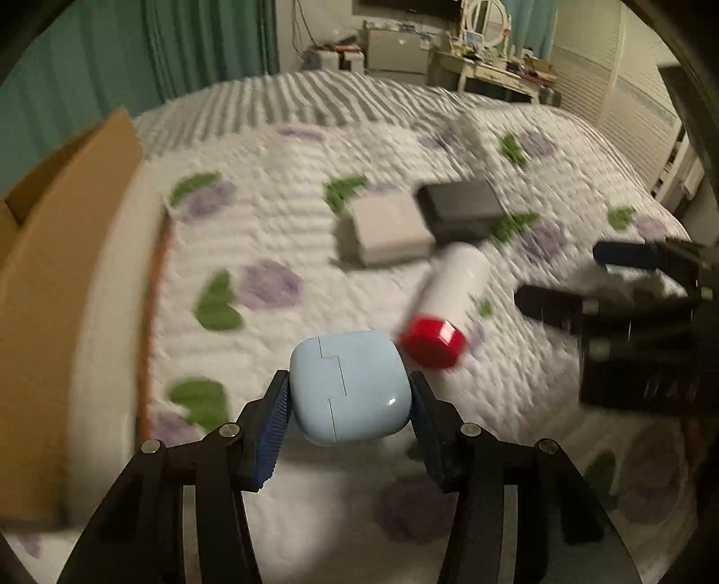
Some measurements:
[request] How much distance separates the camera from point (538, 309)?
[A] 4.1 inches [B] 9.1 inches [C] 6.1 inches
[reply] [A]
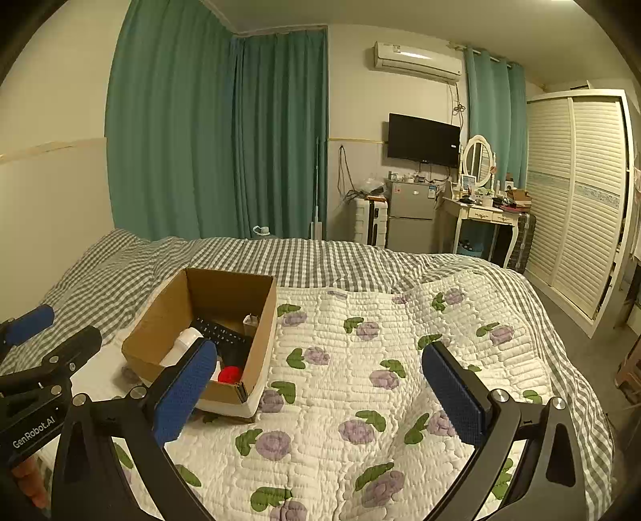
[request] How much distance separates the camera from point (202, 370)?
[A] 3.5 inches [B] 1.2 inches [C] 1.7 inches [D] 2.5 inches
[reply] [A]
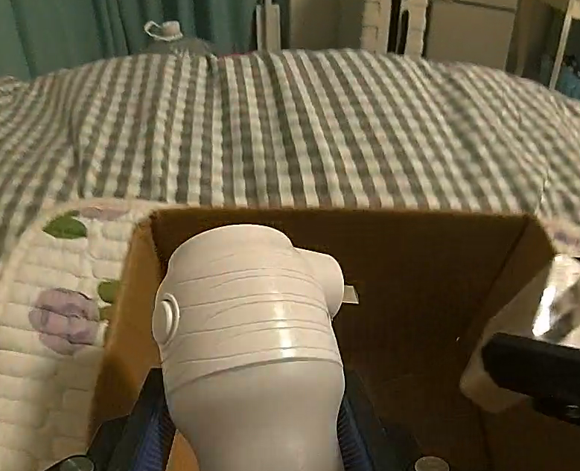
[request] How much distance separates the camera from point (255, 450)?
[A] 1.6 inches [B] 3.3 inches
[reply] [B]
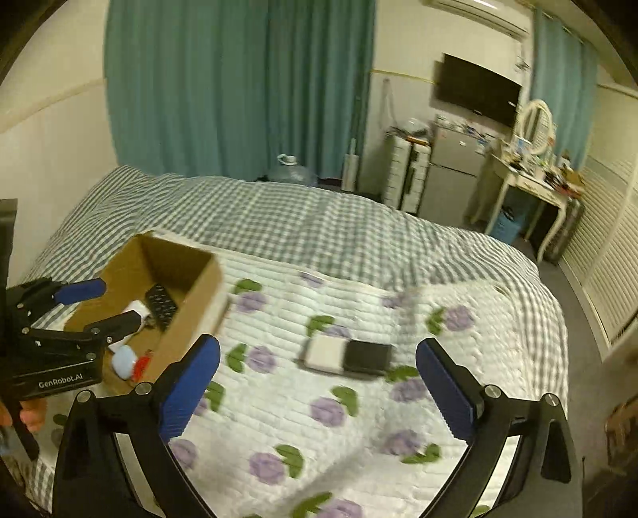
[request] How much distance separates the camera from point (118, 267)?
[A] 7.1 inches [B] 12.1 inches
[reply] [B]
